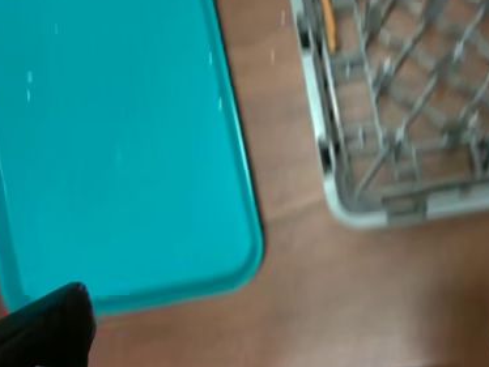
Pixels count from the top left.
The left-right offset of the rack at column 467, row 89 with respect to the end effector is 6.2 in to the right.
In the gripper's forward direction, the gap from the tips to the rack at column 467, row 89 measures 12.0 in.
